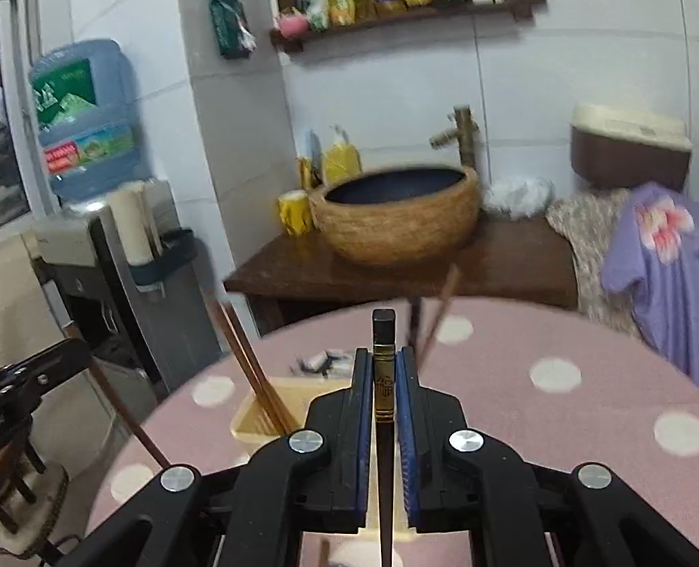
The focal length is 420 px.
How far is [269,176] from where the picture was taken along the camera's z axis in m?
1.152

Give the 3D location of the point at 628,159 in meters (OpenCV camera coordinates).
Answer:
(0.585, -0.255, 0.706)

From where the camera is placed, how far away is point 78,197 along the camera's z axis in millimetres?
863

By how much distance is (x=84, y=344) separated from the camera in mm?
199

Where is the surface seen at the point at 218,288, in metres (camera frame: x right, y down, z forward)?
(-0.364, 0.018, 1.114)

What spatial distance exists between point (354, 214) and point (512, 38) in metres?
0.639

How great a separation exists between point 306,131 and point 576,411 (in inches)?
42.81

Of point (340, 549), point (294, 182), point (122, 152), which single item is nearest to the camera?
point (340, 549)

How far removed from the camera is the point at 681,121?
2.213ft

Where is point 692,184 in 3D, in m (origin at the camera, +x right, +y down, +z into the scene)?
(0.952, -0.260, 0.843)

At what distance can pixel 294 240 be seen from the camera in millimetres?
1147

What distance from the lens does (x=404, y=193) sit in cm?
106.7

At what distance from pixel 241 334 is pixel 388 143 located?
36.92 inches

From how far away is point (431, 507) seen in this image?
0.224 feet

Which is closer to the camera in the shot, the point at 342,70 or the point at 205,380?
the point at 205,380

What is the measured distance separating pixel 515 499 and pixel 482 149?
112.2 centimetres

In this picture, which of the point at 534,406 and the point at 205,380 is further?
the point at 205,380

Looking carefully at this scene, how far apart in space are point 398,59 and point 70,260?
101.0 cm

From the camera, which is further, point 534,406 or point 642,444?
point 534,406

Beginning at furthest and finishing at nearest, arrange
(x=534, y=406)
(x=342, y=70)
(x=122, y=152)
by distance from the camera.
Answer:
(x=342, y=70) > (x=122, y=152) > (x=534, y=406)

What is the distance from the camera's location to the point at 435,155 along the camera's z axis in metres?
1.113

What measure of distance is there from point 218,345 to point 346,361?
72.8 centimetres

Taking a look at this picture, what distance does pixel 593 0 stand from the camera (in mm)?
733
